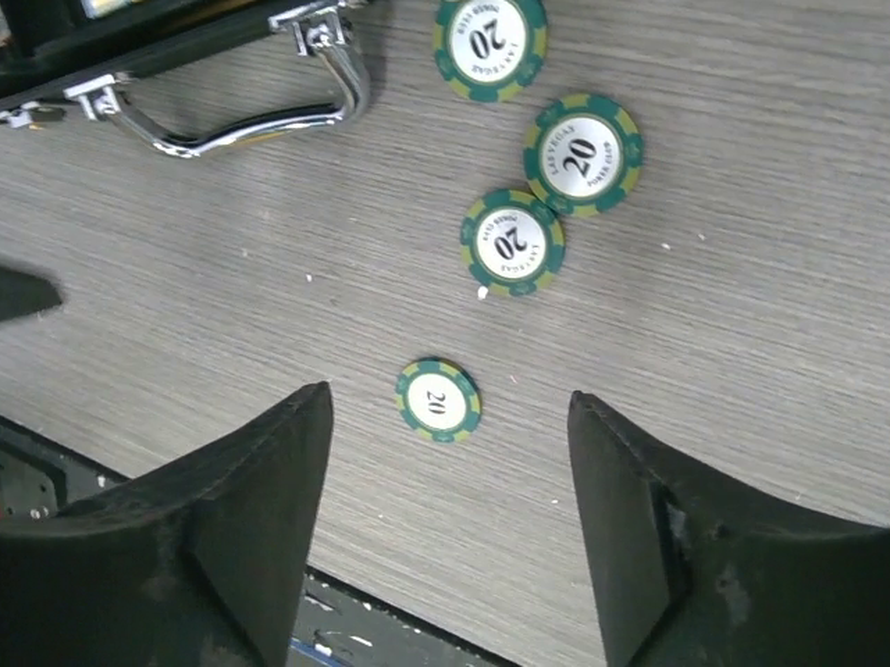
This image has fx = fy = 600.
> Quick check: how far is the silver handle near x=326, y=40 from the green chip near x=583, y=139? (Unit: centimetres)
8.9 cm.
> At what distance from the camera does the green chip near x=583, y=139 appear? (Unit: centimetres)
19.9 cm.
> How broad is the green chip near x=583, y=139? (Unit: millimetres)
39 mm.
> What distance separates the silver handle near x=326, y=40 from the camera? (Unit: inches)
7.5 in.
